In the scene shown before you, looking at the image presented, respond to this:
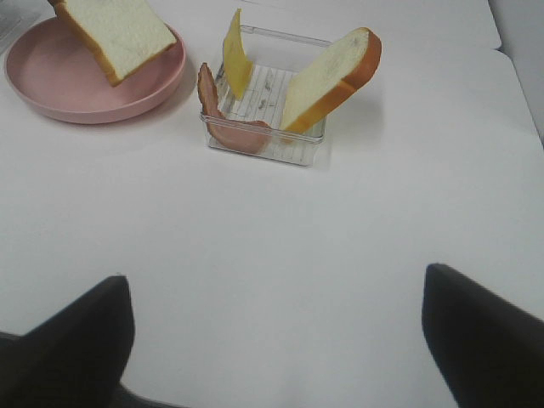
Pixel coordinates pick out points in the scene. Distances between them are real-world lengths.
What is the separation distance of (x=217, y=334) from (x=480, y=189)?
32.8cm

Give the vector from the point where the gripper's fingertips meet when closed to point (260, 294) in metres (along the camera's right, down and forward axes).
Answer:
(-0.010, 0.061, 0.250)

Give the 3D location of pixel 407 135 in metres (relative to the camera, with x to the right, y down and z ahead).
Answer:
(0.166, -0.065, 0.522)

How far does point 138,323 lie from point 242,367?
92 mm

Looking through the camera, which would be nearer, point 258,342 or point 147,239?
point 258,342

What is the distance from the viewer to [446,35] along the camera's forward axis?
683 millimetres

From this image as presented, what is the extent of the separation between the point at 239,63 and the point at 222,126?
0.404 feet

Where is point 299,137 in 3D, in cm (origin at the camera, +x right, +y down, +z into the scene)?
(2.9, -5.4, 44.7)

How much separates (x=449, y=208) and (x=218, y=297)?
260mm

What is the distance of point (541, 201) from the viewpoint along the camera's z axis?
1.554 feet

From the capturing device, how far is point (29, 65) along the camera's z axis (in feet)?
1.681

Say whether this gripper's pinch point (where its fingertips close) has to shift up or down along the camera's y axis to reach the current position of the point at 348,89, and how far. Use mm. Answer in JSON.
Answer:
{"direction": "up", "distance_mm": 130}

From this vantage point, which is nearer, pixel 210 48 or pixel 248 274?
pixel 248 274

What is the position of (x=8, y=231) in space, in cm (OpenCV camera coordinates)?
(-23.7, 3.9, 38.7)

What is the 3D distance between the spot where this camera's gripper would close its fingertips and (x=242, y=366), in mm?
238

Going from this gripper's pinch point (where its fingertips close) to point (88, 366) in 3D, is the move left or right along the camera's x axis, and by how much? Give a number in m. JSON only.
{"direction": "left", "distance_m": 0.041}

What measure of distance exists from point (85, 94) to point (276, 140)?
0.235 meters

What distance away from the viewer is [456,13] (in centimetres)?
73.0

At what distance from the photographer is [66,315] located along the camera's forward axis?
9.3 centimetres

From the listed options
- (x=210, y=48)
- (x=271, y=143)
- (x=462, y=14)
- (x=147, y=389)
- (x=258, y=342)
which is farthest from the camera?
(x=462, y=14)

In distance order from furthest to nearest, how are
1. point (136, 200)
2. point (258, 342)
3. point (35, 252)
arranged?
point (136, 200) > point (35, 252) > point (258, 342)

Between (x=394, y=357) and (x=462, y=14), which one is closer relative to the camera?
(x=394, y=357)

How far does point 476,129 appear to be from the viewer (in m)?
0.541

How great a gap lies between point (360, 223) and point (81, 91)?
1.172 ft

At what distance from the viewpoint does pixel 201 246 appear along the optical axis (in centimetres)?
39.6

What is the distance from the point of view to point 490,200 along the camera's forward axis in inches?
18.40

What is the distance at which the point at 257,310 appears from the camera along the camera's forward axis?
361mm
